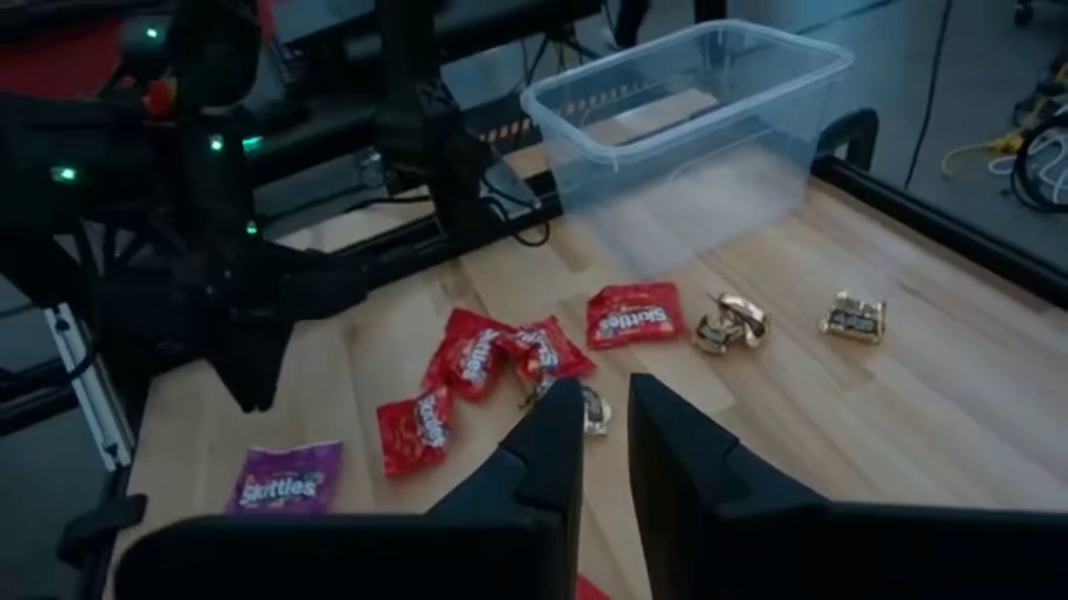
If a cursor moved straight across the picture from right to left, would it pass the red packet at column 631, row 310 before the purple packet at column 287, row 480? yes
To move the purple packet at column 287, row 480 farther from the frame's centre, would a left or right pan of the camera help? right
